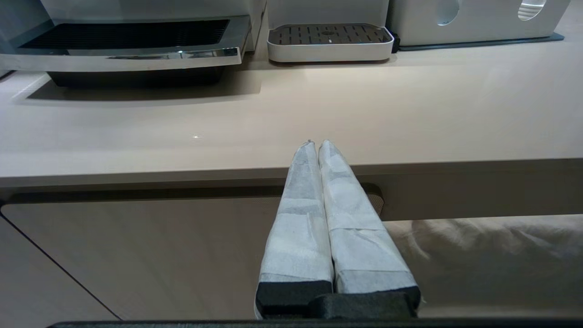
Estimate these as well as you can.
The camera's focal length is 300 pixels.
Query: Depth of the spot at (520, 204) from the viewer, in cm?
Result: It's 34 cm away.
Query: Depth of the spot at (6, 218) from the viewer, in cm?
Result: It's 32 cm away.
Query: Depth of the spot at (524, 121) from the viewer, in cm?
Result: It's 33 cm away.
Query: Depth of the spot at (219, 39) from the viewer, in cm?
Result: It's 36 cm away.
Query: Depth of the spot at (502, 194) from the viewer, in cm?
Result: It's 32 cm away.
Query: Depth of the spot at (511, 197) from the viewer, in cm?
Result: It's 33 cm away.
